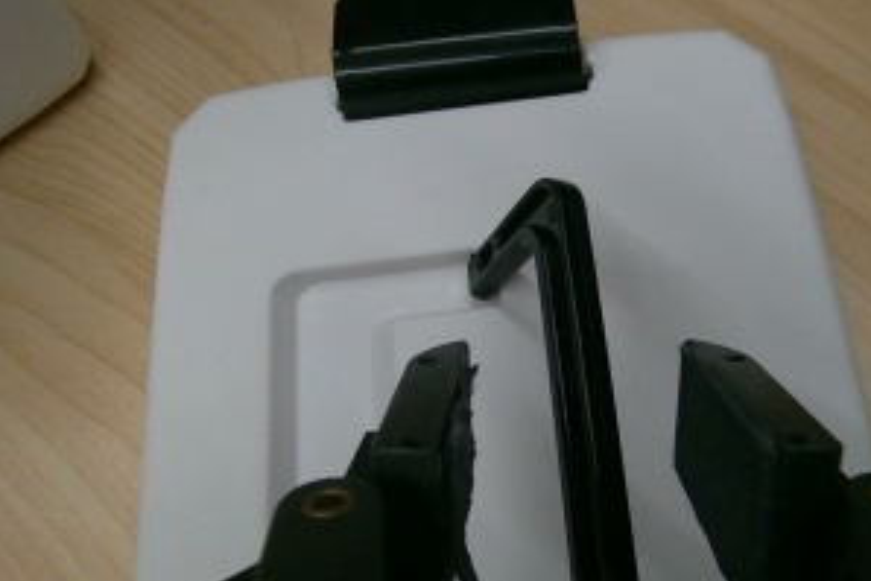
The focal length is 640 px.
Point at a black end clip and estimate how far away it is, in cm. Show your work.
Position in the image: (434, 51)
Edge pixels: (334, 58), (583, 58)
Size in pixels = 583 - 334 = 249 px
Physical size ≈ 6.6 cm
Distance = focal length · physical size / size in pixels = 640 · 6.6 / 249 = 17.0 cm
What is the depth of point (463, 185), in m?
0.17
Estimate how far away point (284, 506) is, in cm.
6.6
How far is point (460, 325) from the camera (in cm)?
16.3
